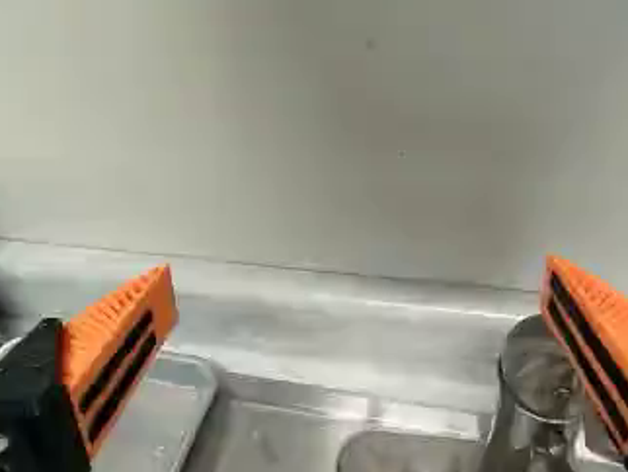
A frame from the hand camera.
**depth from camera for point x=521, y=84**
24.0 cm

**What's the camera depth reading for the faucet at x=539, y=387?**
23.2 cm

**In this picture, how far from the camera is point x=431, y=355?**
40.0 cm

**What depth does the camera see point x=168, y=102 at?**
31.4 cm

**Guess how far point x=157, y=47 is from the lens.**
28.5 cm

